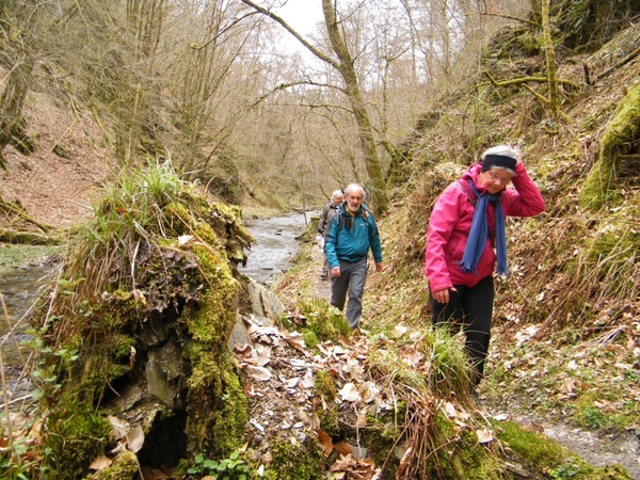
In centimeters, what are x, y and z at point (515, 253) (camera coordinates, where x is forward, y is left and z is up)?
(697, -292, -20)

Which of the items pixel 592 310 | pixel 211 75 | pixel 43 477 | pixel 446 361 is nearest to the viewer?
pixel 43 477

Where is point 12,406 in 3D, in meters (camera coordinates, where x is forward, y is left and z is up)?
(2.96, 1.95, -1.06)

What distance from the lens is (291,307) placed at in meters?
4.54

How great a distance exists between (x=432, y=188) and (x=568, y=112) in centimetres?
318

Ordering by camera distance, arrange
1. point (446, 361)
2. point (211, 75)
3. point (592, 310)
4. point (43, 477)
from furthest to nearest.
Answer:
point (211, 75) → point (592, 310) → point (446, 361) → point (43, 477)

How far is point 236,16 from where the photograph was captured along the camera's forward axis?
1516 centimetres

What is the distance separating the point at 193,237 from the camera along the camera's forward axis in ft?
10.1

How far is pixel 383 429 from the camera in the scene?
3.00m

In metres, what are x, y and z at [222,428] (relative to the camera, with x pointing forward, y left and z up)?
(2.60, 0.54, -1.05)

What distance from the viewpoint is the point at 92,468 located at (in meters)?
2.33

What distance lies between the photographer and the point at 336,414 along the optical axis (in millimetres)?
3074

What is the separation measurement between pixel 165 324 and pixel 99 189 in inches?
46.3

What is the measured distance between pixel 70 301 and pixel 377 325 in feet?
20.1

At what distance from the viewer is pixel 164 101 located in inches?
590

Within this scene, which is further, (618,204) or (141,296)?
(618,204)

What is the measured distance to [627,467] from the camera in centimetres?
324

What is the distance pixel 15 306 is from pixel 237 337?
8.09 metres

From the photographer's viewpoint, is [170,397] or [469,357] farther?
[469,357]

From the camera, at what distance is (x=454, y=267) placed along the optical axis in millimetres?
4137

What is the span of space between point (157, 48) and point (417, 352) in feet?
46.6

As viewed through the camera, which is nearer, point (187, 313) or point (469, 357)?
point (187, 313)

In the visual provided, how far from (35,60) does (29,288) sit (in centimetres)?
508
